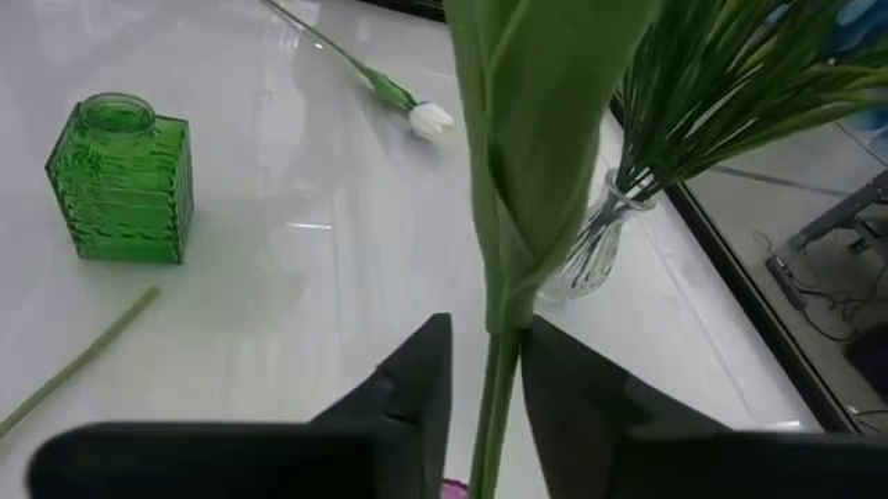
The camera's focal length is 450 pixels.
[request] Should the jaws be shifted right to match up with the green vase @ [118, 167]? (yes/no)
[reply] no
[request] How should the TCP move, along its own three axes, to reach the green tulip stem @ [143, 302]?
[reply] left 179 millimetres, then down 57 millimetres, then forward 124 millimetres
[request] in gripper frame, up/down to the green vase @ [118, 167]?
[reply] up 19 millimetres
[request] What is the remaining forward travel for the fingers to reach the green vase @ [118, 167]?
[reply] approx. 117 millimetres
